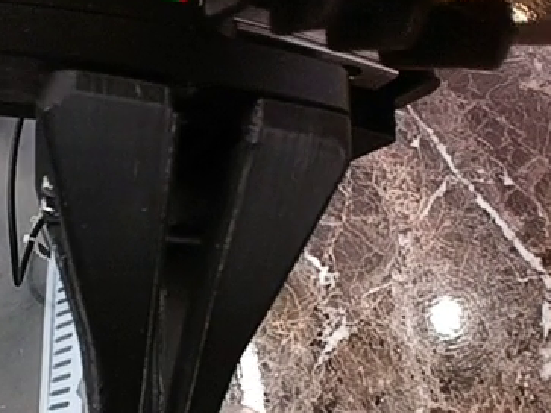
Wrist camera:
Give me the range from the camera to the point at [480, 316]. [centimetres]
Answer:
27.1 cm.
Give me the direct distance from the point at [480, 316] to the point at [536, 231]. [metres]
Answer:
0.066 m.
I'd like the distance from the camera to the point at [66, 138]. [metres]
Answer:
0.069 m.
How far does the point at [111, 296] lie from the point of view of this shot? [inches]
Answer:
3.0 in.
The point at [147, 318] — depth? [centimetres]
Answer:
7.9 cm.
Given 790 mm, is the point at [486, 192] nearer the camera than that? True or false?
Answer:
True.
